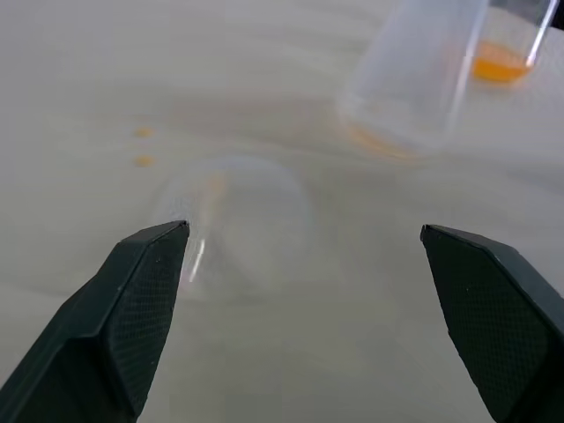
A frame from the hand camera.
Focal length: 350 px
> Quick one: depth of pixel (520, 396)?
61 millimetres.
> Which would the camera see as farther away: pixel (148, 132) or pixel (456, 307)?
Pixel (148, 132).
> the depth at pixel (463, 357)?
79 millimetres.
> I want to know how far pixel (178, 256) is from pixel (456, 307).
71 millimetres.
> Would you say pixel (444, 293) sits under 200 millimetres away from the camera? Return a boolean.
True
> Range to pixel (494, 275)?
69 millimetres.
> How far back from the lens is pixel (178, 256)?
92 millimetres.
